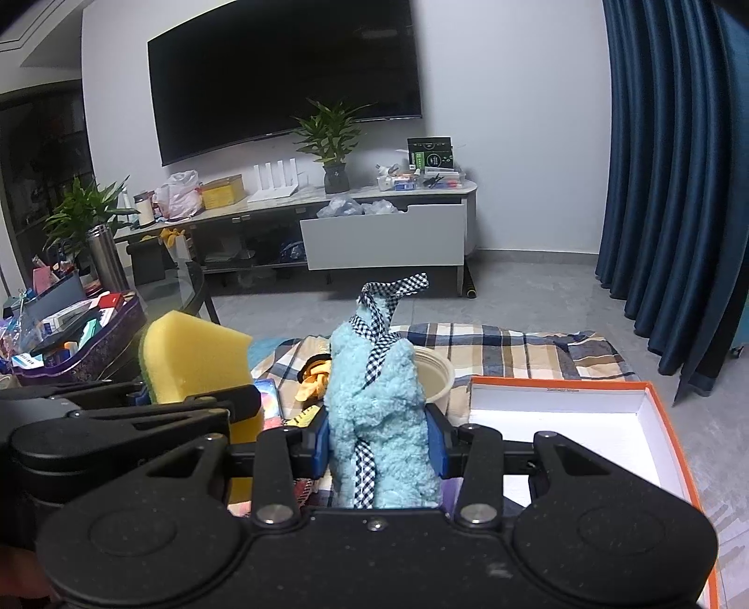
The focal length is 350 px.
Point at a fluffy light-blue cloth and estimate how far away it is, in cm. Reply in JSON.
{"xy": [375, 403], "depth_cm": 11.8}
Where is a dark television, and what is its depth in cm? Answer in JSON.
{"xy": [286, 80], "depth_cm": 124.5}
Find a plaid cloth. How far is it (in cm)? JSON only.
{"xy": [505, 347], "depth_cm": 48.5}
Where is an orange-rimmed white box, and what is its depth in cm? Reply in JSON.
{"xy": [655, 450], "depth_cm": 27.3}
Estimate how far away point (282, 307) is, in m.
1.491
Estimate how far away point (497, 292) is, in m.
1.442
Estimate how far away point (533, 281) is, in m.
1.504
